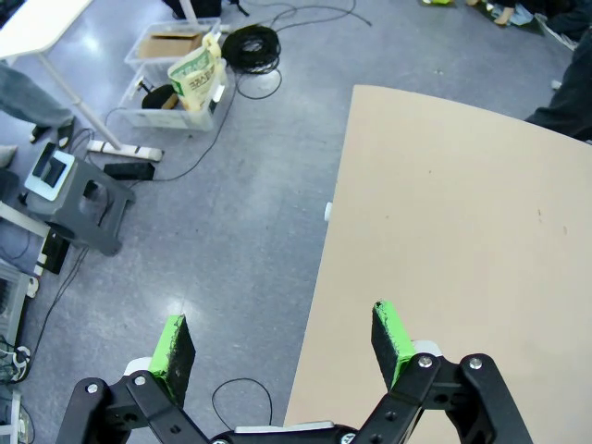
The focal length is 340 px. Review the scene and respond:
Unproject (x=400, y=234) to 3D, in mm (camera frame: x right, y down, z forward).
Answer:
(138, 10, 425)

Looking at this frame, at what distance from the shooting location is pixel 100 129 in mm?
1359

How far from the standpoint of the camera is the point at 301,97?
1605mm

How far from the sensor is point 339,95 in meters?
1.587

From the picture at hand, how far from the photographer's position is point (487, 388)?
0.254ft

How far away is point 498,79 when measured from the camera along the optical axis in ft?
5.093

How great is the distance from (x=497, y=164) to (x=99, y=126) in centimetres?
156.9

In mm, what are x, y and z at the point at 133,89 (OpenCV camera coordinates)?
(-900, -763, 1605)

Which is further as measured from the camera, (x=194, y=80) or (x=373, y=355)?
(x=194, y=80)

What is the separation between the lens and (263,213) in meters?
1.418

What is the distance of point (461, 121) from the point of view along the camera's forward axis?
47.4cm

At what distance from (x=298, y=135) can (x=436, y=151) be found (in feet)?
3.712

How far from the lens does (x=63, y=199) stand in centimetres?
110.9

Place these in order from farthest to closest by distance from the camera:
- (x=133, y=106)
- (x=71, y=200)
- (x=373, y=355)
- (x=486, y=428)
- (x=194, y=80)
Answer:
(x=133, y=106)
(x=194, y=80)
(x=71, y=200)
(x=373, y=355)
(x=486, y=428)

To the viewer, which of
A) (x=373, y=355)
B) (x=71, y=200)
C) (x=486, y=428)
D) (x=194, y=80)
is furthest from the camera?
(x=194, y=80)

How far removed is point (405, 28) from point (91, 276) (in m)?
2.244

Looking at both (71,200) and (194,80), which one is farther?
(194,80)

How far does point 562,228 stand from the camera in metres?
0.402

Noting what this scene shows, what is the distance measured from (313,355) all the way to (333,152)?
1.212 m

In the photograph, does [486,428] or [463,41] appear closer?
[486,428]

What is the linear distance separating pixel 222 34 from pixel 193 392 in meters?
1.896

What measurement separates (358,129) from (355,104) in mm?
48

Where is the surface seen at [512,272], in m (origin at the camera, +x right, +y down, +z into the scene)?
(0.299, 0.063, 0.392)
